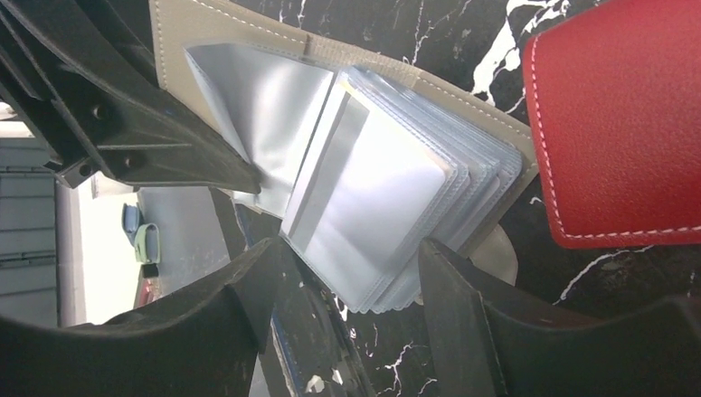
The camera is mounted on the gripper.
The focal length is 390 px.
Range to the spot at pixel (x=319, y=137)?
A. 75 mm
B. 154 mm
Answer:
B
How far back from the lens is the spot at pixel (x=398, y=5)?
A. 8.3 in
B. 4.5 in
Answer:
A
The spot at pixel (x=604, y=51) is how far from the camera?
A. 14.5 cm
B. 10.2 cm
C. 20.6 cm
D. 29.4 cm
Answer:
B
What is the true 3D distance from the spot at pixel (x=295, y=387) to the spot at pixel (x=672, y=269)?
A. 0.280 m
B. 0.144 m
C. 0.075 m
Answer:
A
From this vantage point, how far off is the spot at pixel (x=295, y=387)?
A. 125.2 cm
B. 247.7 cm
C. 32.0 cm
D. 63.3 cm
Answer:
C
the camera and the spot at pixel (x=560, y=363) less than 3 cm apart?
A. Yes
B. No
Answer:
B
